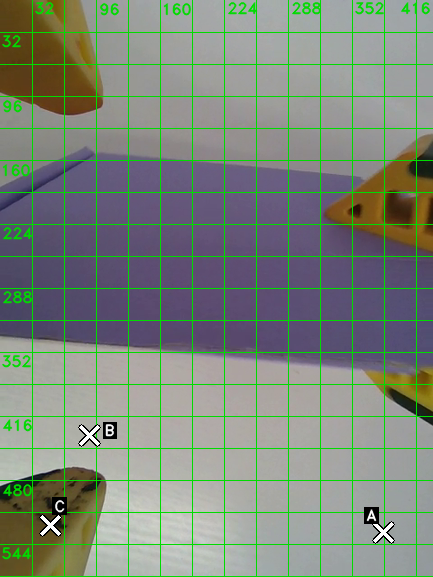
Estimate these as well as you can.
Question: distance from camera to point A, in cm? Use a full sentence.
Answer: The distance from the camera to point A is 26.1 cm.

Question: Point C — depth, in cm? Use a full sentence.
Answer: From the viewpoint of this photo, point C is 7.1 cm away.

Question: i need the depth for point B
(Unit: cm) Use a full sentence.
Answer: The camera is separated from point B by 22.0 cm.

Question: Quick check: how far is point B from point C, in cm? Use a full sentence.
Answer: In the real scene, point B and point C are separated by 16.2 cm, point to point.

